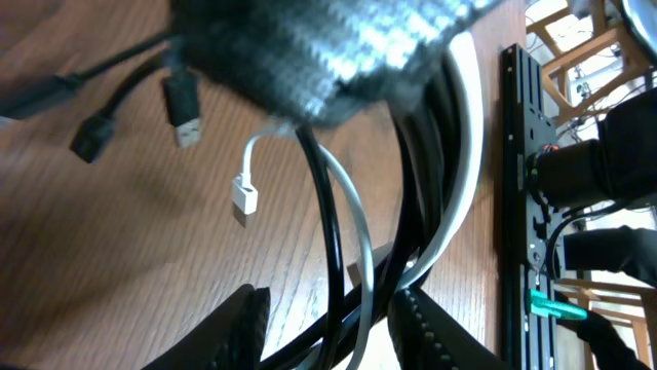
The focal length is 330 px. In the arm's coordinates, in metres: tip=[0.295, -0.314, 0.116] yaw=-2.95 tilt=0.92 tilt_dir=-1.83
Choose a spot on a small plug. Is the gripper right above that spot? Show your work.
Small plug: pixel (83, 147)
Going straight down, the gripper lands at: (327, 303)
Offset right in the image ≈ -0.085 m
Offset up in the image ≈ 0.077 m
Image right, in the arm's axes = (cos(yaw), sin(yaw)) = (cos(-2.95), sin(-2.95)) = (-0.982, -0.190)
Image up, in the arm's axes = (-sin(yaw), cos(yaw)) = (0.190, -0.982)
Move = offset right × image right + offset up × image up = -0.085 × (-0.982, -0.190) + 0.077 × (0.190, -0.982) = (0.098, -0.059) m
Goal = tip + move = (0.295, -0.314) + (0.098, -0.059) = (0.393, -0.373) m
Length of the move = √(0.098² + (-0.059)²) = 0.114 m
Lined up (within 0.02 m)? 0.114 ≥ 0.02, so no
